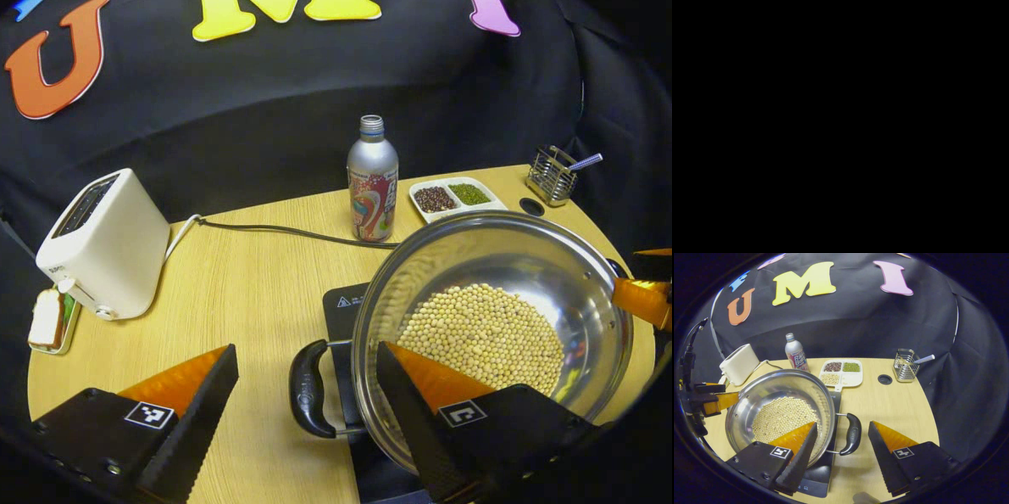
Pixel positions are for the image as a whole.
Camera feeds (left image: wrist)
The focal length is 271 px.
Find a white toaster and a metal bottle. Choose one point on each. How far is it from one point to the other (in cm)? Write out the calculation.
White toaster: at (104, 244), depth ≈ 24.1 cm
Metal bottle: at (371, 179), depth ≈ 26.2 cm
Offset in the image plane ≈ 30.1 cm
Depth offset = 26.2 − 24.1 = 2.1 cm
Total distance = √(offset in the image plane² + depth offset²) = √(30.1² + 2.1²) = 30.2 cm
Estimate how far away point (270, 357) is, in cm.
23.5
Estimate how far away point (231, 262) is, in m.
0.345
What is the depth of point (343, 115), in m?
0.428
